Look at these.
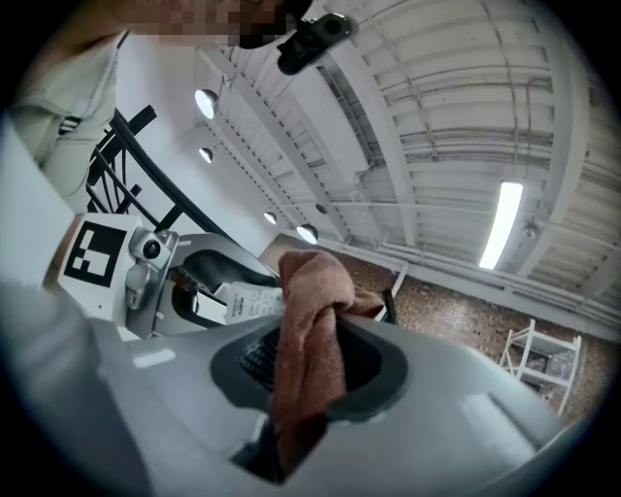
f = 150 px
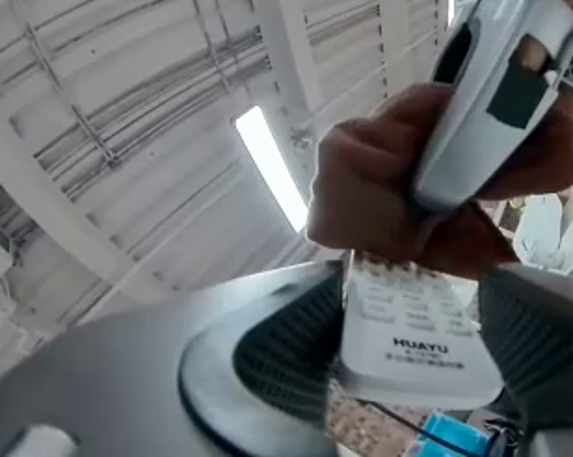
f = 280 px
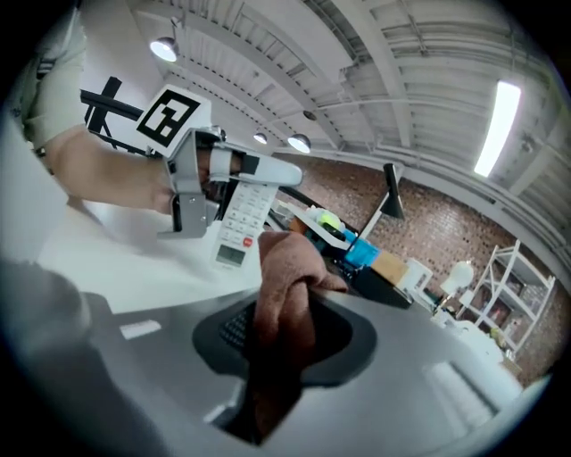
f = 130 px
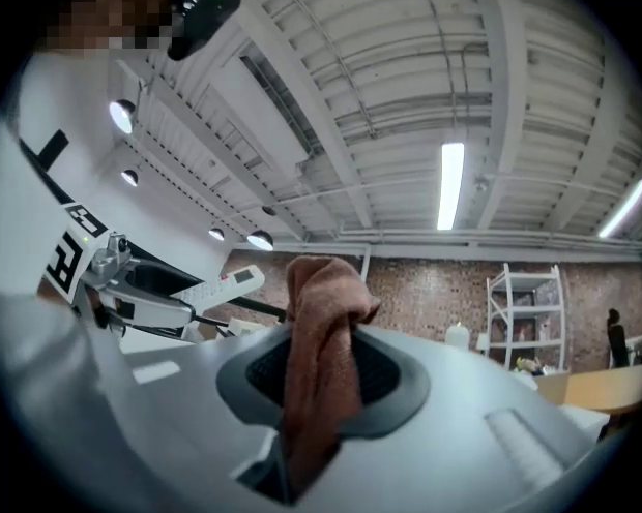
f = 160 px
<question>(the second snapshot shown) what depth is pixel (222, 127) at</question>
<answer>2177 mm</answer>
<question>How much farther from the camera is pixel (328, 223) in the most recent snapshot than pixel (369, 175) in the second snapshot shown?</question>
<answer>2855 mm</answer>
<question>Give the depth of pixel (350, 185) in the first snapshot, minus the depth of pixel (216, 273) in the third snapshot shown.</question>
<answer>2093 mm</answer>
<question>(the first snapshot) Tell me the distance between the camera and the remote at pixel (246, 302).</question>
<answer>137 mm</answer>
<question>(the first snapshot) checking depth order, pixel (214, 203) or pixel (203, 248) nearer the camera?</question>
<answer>pixel (203, 248)</answer>
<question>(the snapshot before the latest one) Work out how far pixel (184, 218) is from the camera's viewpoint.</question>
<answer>125 mm</answer>
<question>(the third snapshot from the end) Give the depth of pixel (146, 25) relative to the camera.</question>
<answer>1475 mm</answer>
